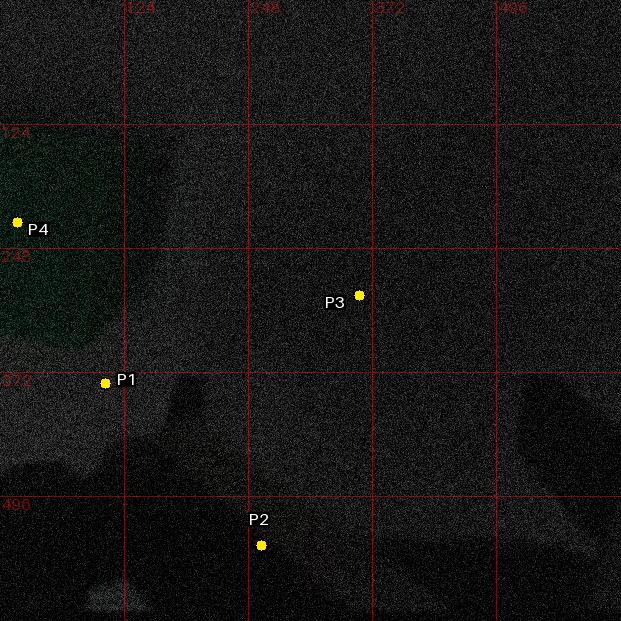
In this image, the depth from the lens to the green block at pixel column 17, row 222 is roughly 13.8 cm.
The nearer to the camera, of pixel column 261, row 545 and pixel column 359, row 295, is pixel column 261, row 545.
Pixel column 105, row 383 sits 19.9 cm from the camera.
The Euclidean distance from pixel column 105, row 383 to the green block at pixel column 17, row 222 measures 7.7 cm.
